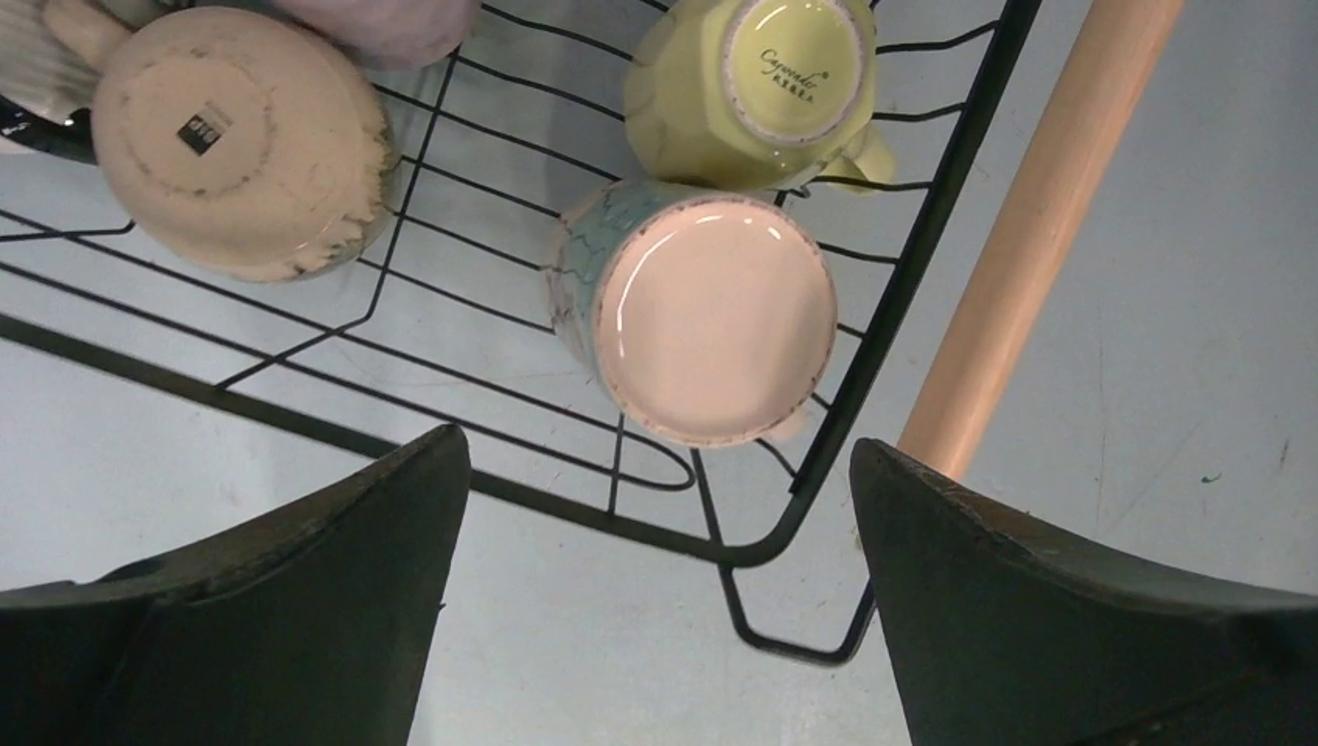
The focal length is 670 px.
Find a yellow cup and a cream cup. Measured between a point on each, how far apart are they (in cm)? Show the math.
Yellow cup: at (762, 86), depth ≈ 20.9 cm
Cream cup: at (240, 148), depth ≈ 22.7 cm
Gap in the image plane ≈ 17.7 cm
Depth gap = 22.7 - 20.9 = 1.8 cm
Straight-line distance = sqrt(gap in the image plane^2 + depth gap^2) = sqrt(17.7^2 + 1.8^2) = 17.8 cm
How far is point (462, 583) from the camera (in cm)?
38.1
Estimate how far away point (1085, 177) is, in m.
0.16
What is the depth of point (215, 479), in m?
0.36
